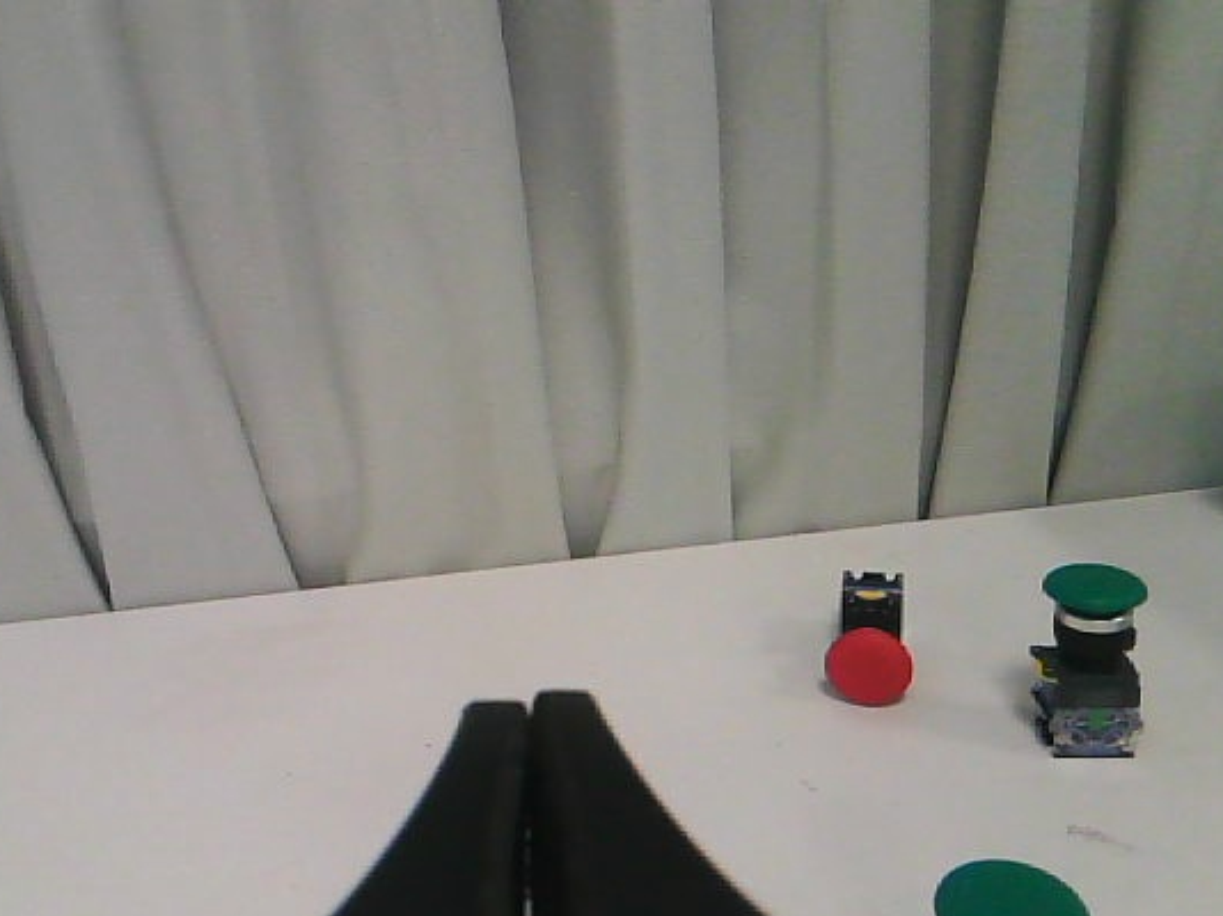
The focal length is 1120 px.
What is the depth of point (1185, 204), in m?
0.625
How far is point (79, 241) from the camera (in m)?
0.571
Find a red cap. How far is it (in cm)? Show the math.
Location: (869, 665)
Endpoints: (825, 666), (912, 666)
Size in the image = 912 - 825 = 87 px
Physical size ≈ 3.8 cm
Distance = focal length × physical size / size in the image = 1120 × 3.8 / 87 = 48.9 cm
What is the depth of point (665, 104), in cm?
57.0
